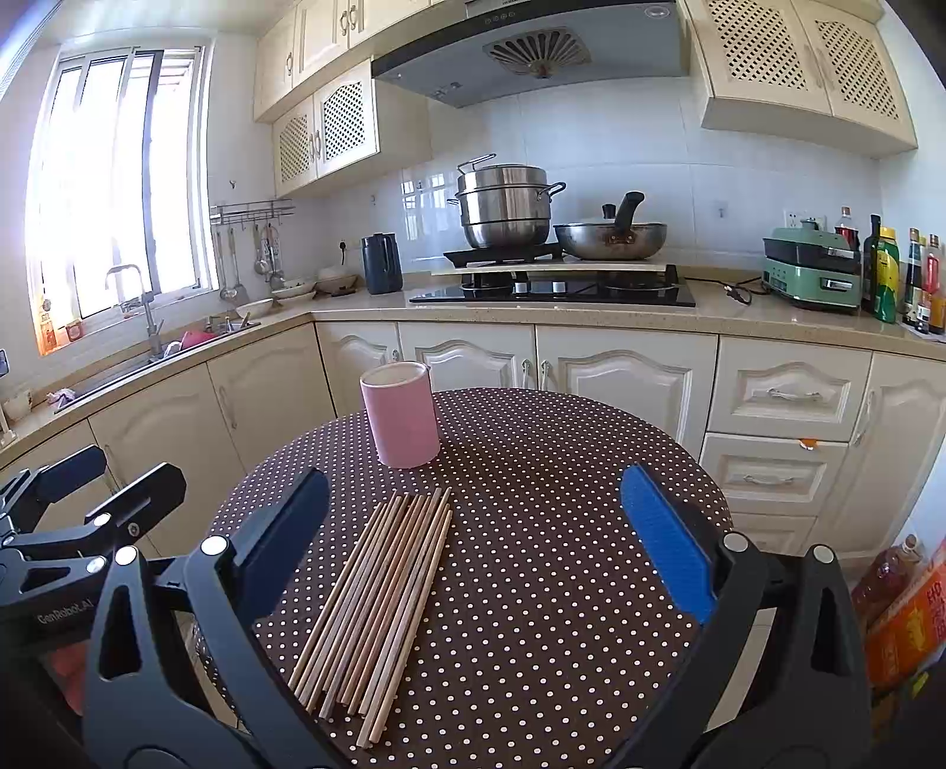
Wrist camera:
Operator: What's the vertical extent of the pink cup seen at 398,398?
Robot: 0.109 metres
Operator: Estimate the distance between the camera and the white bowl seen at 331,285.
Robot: 1.647 metres
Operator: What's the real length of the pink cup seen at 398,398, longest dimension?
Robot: 0.134 metres
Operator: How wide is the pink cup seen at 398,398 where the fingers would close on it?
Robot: 0.079 metres
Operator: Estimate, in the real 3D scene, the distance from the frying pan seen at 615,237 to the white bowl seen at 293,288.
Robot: 1.353 metres
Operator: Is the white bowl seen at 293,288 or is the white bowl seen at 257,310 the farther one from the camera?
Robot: The white bowl seen at 293,288
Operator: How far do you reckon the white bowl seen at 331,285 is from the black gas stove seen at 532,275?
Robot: 1.100 metres
